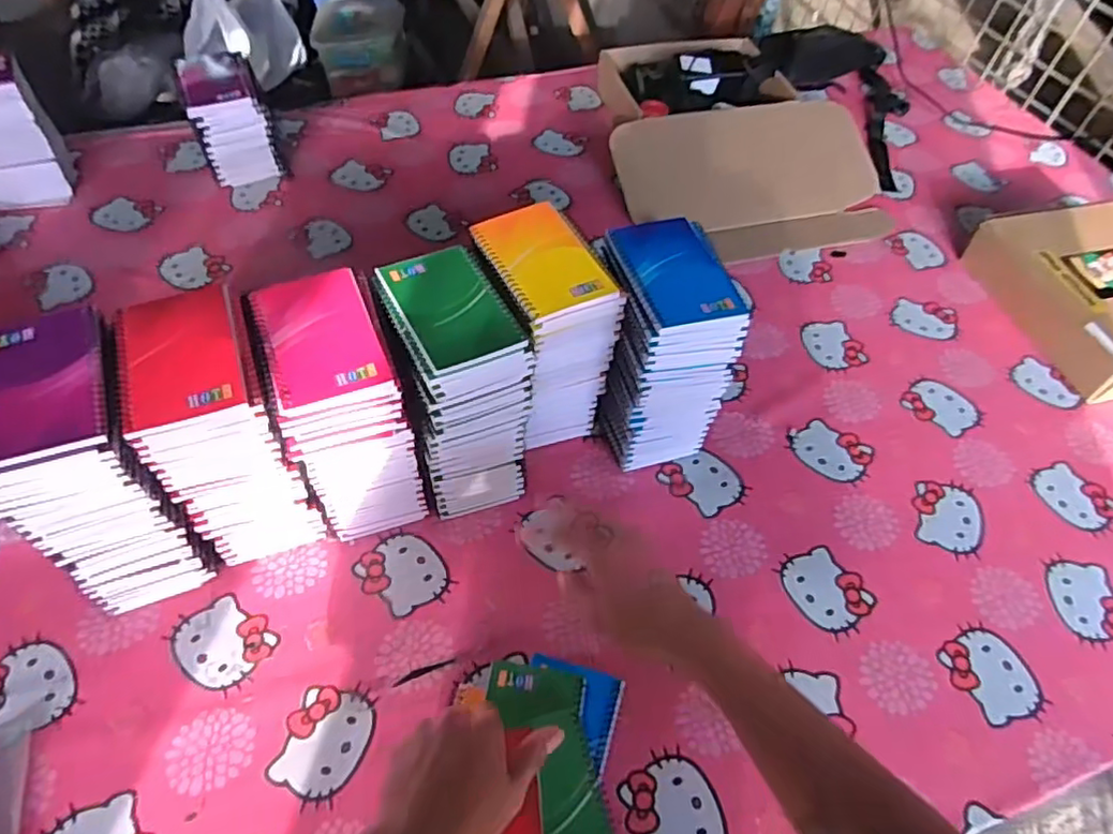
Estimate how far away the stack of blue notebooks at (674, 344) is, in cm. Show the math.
Endpoints: (679, 218), (671, 461)
Actual span: about 24.2 cm
Apparent span = sqrt((679 - 671)^2 + (461 - 218)^2) = 243 px
Focal length: about 680 px
Distance = focal length * actual span / apparent span = 680 * 24.2 / 243 = 67.7 cm
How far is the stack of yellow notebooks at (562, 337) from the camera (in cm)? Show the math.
Endpoints: (529, 205), (590, 432)
Actual span: about 23.3 cm
Apparent span = sqrt((590 - 529)^2 + (432 - 205)^2) = 235 px
Distance = focal length * actual span / apparent span = 680 * 23.3 / 235 = 67.4 cm
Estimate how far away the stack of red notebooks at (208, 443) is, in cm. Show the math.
Endpoints: (154, 300), (258, 559)
Actual span: about 24.3 cm
Apparent span = sqrt((258 - 154)^2 + (559 - 300)^2) = 279 px
Distance = focal length * actual span / apparent span = 680 * 24.3 / 279 = 59.2 cm
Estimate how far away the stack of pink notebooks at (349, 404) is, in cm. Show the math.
Endpoints: (300, 278), (374, 534)
Actual span: about 23.9 cm
Apparent span = sqrt((374 - 300)^2 + (534 - 278)^2) = 266 px
Distance = focal length * actual span / apparent span = 680 * 23.9 / 266 = 61.1 cm
